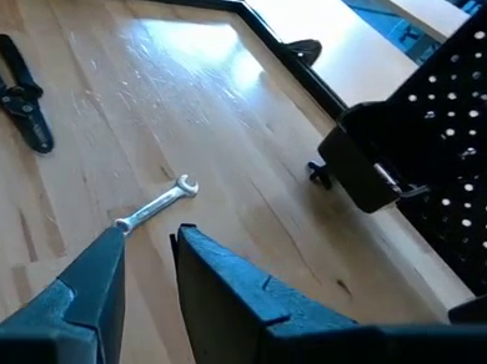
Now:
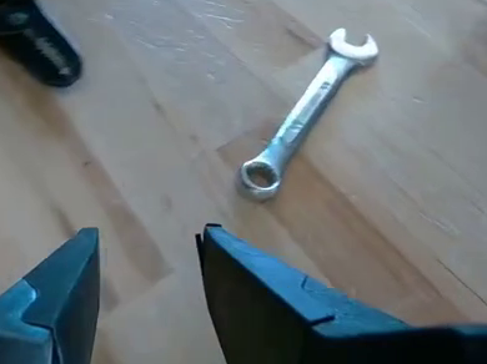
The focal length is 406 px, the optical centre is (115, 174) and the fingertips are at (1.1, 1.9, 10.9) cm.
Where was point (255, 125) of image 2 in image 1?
[128, 204]
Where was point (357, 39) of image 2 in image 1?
[191, 182]
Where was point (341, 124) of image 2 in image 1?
[168, 218]
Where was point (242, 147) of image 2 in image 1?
[119, 212]
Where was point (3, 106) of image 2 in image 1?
[5, 151]
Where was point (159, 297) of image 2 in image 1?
[57, 263]
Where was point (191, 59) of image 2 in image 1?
[110, 162]
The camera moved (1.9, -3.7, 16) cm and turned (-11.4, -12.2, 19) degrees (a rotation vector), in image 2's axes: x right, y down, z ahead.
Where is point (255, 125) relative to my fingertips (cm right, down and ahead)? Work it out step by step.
Match in image 1: (128, 204)
Lens distortion: small
Without the rotation = (128, 204) rotated by (11.4, 12.2, -19) degrees = (211, 103)
Parallax in x = 211 - 255 = -44 px
Pixels from centre = 211 - 115 = 96 px
Depth = (focal length · move right - pixels from centre · move ahead) / parallax = (406 · 1.9 - 96 · 16) / (-44) = (771.4 - 1536) / (-44) = -764.6 / (-44) = 17.4 cm
Right of the camera = (x - centre x) · depth / focal length = (255 - 115) · 17.4 / 406 = 6.0 cm
Down from the camera = (y - centre y) · depth / focal length = (125 - 174) · 17.4 / 406 = -2.1 cm
From the fingertips = (right, down, depth) - fingertips = (6.0, -2.1, 17.4) - (1.1, 1.9, 10.9) = (4.9, -4.0, 6.5) cm
Would closing now pinch that exact spot? no
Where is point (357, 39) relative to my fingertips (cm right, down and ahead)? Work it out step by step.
Match in image 1: (191, 182)
Lens distortion: small
Without the rotation = (191, 182) rotated by (11.4, 12.2, -19) degrees = (271, 57)
Parallax in x = 271 - 357 = -86 px
Pixels from centre = 271 - 115 = 156 px
Depth = (focal length · move right - pixels from centre · move ahead) / parallax = (406 · 1.9 - 156 · 16) / (-86) = (771.4 - 2496) / (-86) = -1724.6 / (-86) = 20.1 cm
Right of the camera ≈ 12.1 cm
Down from the camera ≈ -6.8 cm
From the fingertips = (right, down, depth) - fingertips = (12.1, -6.8, 20.1) - (1.1, 1.9, 10.9) = (11.0, -8.7, 9.2) cm
Would closing now pinch that exact spot? no
